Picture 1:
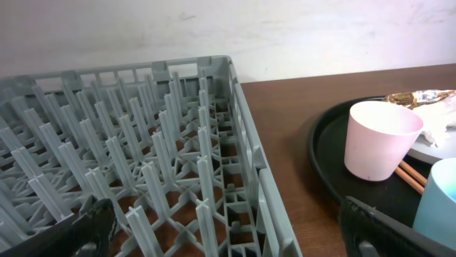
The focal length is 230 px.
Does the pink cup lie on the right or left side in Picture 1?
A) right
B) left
A) right
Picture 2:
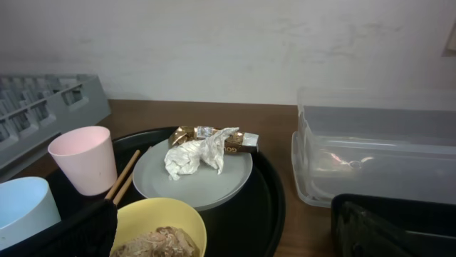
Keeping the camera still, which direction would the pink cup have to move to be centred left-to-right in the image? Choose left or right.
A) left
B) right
B) right
